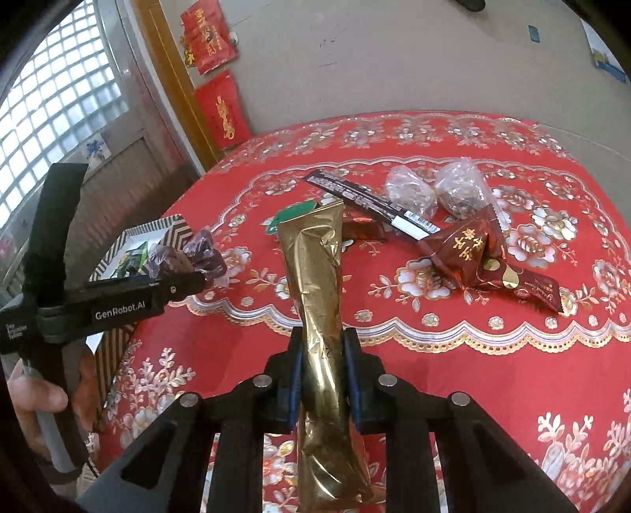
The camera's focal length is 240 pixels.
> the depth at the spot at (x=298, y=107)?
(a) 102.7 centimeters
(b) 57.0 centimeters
b
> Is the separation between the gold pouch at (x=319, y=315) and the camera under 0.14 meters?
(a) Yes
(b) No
a
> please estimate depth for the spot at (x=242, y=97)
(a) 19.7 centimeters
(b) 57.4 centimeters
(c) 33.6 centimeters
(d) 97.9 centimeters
b
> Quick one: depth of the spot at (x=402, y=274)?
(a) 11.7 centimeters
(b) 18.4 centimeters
b
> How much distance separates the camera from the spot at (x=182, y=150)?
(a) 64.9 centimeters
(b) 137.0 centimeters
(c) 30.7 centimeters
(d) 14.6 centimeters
a
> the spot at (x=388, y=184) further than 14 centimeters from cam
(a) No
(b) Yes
b
